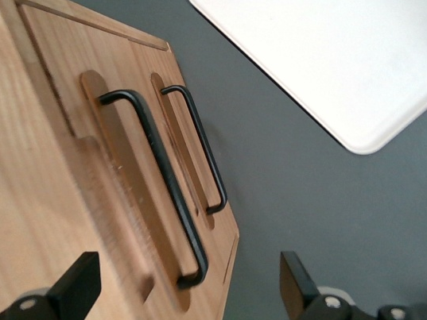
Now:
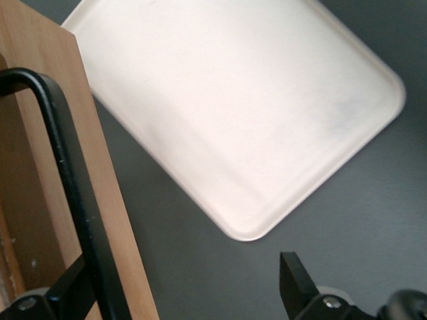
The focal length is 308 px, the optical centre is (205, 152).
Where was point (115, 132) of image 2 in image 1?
[241, 68]
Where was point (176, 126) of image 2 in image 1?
[299, 59]
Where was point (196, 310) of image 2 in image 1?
[315, 214]
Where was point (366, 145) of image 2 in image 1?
out of view
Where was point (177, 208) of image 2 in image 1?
[299, 131]
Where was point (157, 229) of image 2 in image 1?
[280, 150]
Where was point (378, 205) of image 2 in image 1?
out of view
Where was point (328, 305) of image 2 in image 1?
on the gripper
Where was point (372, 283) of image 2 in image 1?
out of view
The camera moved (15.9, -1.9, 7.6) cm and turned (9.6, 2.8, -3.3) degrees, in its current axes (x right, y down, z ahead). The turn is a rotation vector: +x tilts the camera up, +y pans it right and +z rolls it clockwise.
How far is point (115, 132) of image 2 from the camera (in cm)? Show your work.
Match in image 1: (241, 68)
Lens distortion: small
Without the rotation = (241, 68) rotated by (-9.6, -2.8, 3.3) degrees = (228, 123)
Parallax in x = 228 − 115 = 113 px
Pixels from centre = 228 − 205 = 23 px
Depth = (focal length × move right − pixels from centre × move ahead) / parallax = (308 × 15.9 − 23 × 7.6) / 113 = (4897.2 − 174.8) / 113 = 4722.4 / 113 = 41.8 cm
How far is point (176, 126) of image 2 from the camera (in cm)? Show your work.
Match in image 1: (299, 59)
Lens distortion: small
Without the rotation = (299, 59) rotated by (-9.6, -2.8, 3.3) degrees = (283, 119)
Parallax in x = 283 − 176 = 107 px
Pixels from centre = 283 − 205 = 78 px
Depth = (focal length × move right − pixels from centre × move ahead) / parallax = (308 × 15.9 − 78 × 7.6) / 107 = (4897.2 − 592.8) / 107 = 4304.4 / 107 = 40.2 cm
